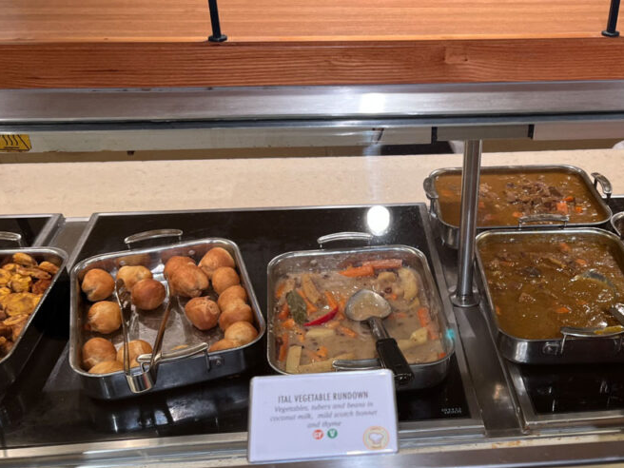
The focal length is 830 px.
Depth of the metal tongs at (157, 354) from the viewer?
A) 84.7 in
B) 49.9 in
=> B) 49.9 in
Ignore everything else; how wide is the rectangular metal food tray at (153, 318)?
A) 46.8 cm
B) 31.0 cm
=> B) 31.0 cm
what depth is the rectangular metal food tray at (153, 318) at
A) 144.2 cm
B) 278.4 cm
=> A) 144.2 cm
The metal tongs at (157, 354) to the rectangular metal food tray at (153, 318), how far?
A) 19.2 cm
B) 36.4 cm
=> A) 19.2 cm
